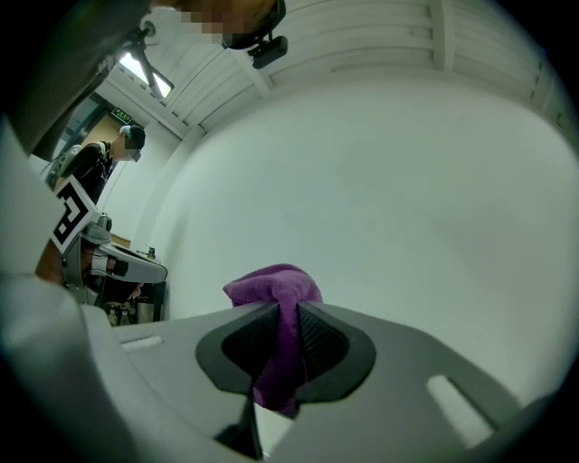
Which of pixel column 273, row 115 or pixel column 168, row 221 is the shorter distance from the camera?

pixel column 273, row 115

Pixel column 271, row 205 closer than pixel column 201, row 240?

yes

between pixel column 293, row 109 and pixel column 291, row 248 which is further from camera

pixel column 293, row 109

